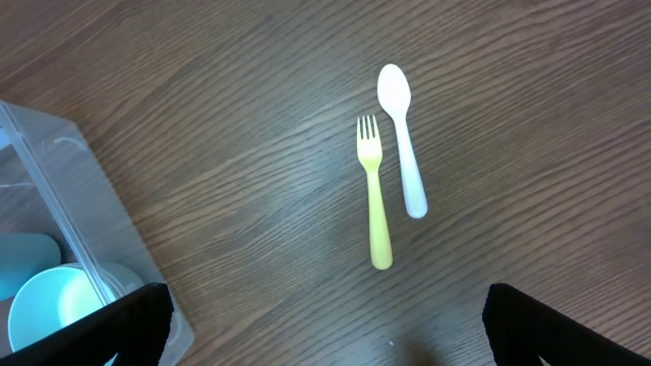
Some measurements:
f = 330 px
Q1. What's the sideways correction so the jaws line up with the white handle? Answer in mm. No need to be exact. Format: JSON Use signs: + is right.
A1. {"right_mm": 91}

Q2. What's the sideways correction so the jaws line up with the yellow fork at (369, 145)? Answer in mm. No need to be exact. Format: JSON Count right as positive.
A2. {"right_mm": 48}

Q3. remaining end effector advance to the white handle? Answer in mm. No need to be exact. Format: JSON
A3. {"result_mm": 239}

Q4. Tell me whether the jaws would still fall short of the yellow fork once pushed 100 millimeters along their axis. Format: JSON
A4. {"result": true}

